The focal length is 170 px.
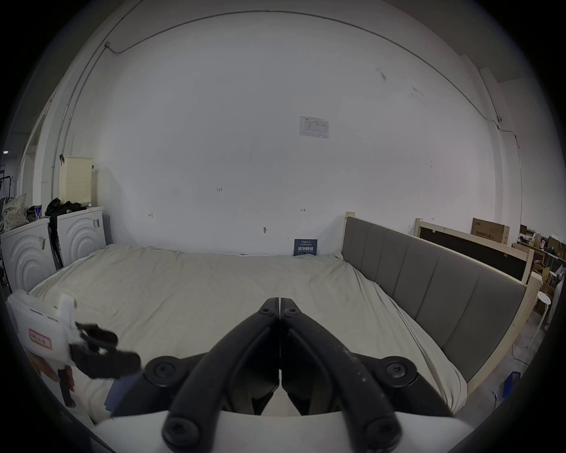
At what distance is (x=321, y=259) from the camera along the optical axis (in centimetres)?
112.1

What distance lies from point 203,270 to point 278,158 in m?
0.887

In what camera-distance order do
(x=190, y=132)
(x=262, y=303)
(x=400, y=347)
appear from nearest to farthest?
(x=400, y=347), (x=262, y=303), (x=190, y=132)

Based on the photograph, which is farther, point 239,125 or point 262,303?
point 239,125

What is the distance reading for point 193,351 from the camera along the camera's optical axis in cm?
34.4

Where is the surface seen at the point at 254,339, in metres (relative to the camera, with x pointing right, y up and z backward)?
(-0.013, -0.051, -0.065)

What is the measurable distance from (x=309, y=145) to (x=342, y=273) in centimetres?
90.4

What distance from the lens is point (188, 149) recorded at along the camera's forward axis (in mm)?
1059

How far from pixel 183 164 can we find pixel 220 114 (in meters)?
0.473

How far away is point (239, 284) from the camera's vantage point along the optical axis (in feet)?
2.462

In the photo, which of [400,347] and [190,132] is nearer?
[400,347]

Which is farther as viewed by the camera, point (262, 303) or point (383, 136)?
point (383, 136)

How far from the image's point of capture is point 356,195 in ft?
4.008

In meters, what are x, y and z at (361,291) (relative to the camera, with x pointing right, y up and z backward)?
(0.354, -0.293, -0.670)

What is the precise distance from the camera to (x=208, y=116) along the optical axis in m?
1.021

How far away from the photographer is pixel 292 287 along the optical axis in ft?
2.453

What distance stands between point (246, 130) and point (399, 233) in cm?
115.3

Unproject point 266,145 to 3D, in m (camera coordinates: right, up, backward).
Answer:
(-0.120, 0.584, -1.107)

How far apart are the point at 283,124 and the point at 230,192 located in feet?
2.087

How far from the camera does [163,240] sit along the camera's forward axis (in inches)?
45.76

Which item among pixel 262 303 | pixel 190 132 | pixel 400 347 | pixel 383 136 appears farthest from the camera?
pixel 383 136

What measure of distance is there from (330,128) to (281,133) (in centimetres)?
38.5

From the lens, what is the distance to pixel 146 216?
111.6 cm
